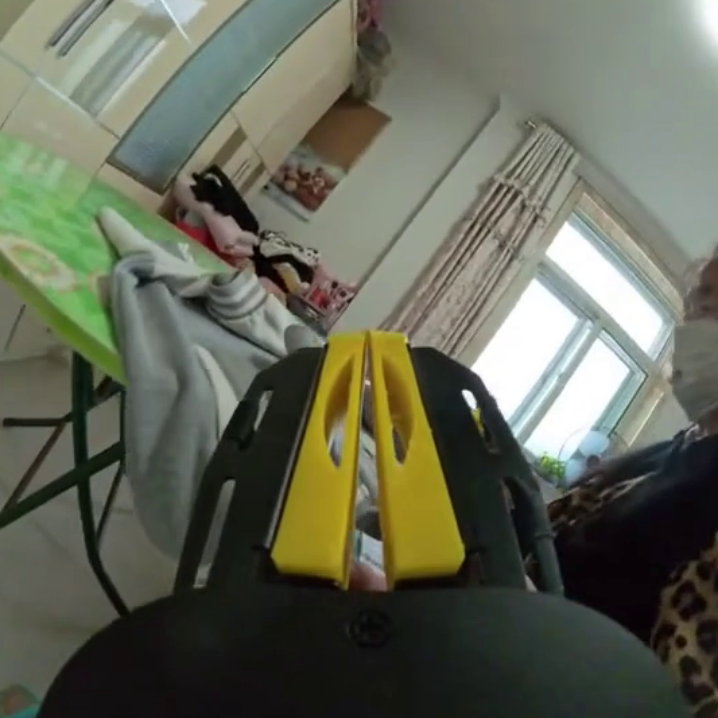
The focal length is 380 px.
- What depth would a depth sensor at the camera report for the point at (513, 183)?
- Judging by eye, the point at (513, 183) is 8.5 ft from the camera.
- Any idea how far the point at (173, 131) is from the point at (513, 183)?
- Straight-line distance, the point at (173, 131) to the point at (513, 183): 7.8 ft.
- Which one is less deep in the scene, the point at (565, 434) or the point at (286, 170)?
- Of the point at (565, 434) and the point at (286, 170), the one in front from the camera's view is the point at (286, 170).
